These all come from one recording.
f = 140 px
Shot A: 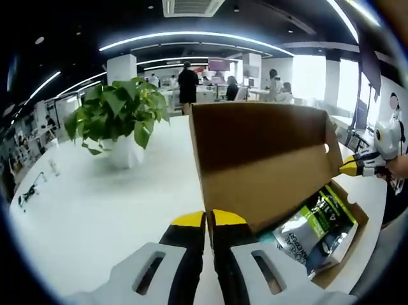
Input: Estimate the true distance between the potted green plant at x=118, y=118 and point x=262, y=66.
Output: About 707.9 cm apart.
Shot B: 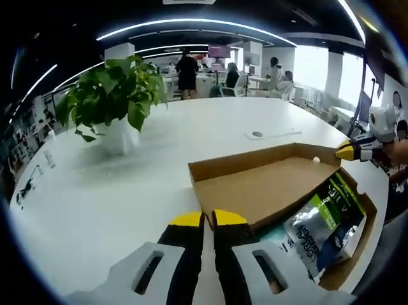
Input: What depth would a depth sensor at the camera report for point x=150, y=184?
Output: Close to 28.2 cm.
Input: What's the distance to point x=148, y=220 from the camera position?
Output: It's about 20.8 cm away.
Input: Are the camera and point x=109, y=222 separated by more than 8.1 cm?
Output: yes
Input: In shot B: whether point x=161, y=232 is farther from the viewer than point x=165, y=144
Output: no
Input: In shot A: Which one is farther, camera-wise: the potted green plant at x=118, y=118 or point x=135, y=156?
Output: Point x=135, y=156 is further.
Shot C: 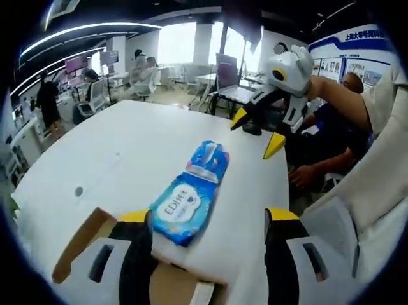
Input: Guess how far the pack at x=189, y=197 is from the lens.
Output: 29.3 cm or so.
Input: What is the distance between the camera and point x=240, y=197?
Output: About 34.6 cm from the camera.
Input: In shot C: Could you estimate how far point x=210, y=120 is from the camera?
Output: I'd estimate 69.3 cm.
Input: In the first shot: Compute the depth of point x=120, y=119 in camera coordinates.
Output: Approximately 29.0 cm.
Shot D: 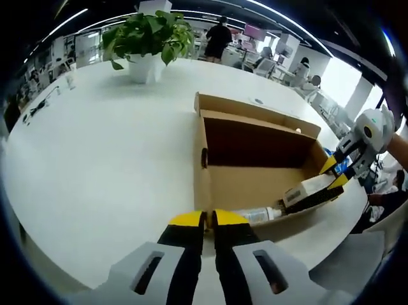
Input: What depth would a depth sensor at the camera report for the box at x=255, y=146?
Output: Estimated at 24.0 cm.
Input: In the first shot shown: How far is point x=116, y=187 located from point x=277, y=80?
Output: Looks like 363.3 cm.
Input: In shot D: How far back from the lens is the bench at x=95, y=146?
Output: Its depth is about 21.5 cm.
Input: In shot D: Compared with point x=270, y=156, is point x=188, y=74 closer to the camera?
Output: no
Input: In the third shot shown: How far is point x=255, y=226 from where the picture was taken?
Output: The camera is 27.7 cm from point x=255, y=226.
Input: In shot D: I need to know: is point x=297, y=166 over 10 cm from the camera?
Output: yes
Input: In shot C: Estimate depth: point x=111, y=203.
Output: Point x=111, y=203 sits about 27.3 cm away.
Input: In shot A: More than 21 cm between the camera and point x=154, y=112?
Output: yes
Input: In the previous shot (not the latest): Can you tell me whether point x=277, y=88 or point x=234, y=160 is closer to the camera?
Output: Point x=277, y=88 is nearer.
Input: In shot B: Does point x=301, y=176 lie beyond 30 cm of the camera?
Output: no
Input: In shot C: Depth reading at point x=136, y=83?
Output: Maybe 218.1 cm.
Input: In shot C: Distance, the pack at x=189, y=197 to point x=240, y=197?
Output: Somewhere around 14.2 cm.
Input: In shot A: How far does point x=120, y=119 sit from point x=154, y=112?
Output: It's about 14.3 cm.
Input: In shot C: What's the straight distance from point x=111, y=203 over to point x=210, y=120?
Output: 58.5 cm
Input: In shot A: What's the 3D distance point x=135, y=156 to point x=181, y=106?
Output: That's roughly 254.6 cm.
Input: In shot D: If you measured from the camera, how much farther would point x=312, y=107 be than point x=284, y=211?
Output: Just about 323.0 cm.
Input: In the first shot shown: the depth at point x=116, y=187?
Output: It's 32.4 cm away.
